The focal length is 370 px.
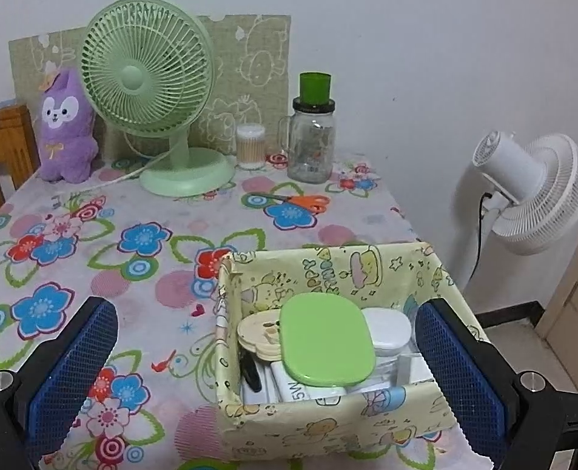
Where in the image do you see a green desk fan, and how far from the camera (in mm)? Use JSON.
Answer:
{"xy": [147, 85], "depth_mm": 452}

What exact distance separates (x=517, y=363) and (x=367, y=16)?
4.150 ft

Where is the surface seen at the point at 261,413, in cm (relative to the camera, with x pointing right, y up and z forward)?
(-1.4, -10.5, 20.0)

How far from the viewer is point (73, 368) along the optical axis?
0.078 m

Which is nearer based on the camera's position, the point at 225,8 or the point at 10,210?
the point at 10,210

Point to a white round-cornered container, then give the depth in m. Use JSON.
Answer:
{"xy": [387, 330], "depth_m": 0.306}

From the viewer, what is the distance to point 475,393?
7.7cm

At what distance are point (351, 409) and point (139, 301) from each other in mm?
285

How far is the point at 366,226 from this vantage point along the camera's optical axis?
54.5cm

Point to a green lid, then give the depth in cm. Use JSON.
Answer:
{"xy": [327, 349], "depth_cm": 27.5}

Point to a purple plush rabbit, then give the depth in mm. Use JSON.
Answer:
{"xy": [63, 127], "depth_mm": 578}

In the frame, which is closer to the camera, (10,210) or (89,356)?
(89,356)

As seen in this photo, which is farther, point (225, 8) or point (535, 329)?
point (535, 329)

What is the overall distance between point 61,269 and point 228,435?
351 mm

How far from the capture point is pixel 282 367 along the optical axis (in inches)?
10.89

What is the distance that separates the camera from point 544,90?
756 millimetres

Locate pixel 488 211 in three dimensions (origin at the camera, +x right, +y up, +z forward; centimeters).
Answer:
(43.9, 4.2, 73.7)

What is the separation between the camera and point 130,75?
439 mm

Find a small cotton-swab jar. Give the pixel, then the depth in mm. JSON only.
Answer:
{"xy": [252, 145], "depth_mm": 670}

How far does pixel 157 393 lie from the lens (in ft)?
1.002

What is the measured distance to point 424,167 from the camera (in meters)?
0.837

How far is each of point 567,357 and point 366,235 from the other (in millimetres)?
1205

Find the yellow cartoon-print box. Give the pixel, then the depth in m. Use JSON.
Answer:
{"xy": [329, 418], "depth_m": 0.207}
